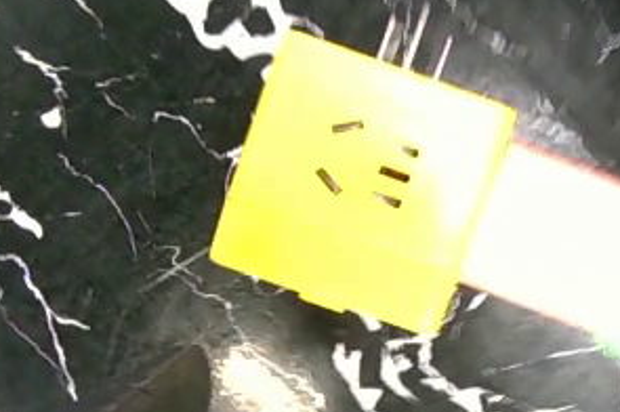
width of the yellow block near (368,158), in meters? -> 0.057m
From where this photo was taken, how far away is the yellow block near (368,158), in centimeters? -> 19.5cm
